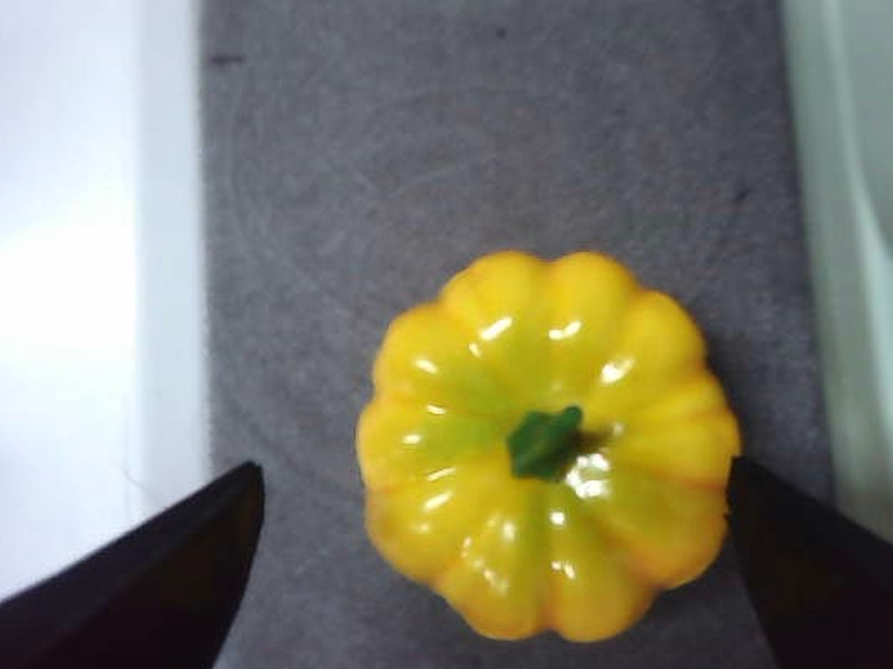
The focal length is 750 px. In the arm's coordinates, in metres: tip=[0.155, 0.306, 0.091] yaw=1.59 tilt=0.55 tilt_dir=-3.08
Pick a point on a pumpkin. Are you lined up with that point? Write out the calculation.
Pumpkin: pixel (616, 391)
Where the gripper would land: (502, 480)
Gap right in the picture ≈ 0.022 m
Gap up in the picture ≈ 0.017 m
Picture right, in the arm's axes = (cos(yaw), sin(yaw)) = (cos(1.59), sin(1.59)) = (-0.019, 1.000)
Picture up, in the arm's axes = (-sin(yaw), cos(yaw)) = (-1.000, -0.019)
Move = gap right * picture right + gap up * picture up = 0.022 * (-0.019, 1.000) + 0.017 * (-1.000, -0.019) = (-0.017, 0.022) m
New position = tip + move = (0.155, 0.306) + (-0.017, 0.022) = (0.138, 0.328) m
Distance to move = sqrt((-0.017)^2 + 0.022^2) = 0.028 m
Lined up (within 0.02 m)? 0.028 >= 0.02, so no
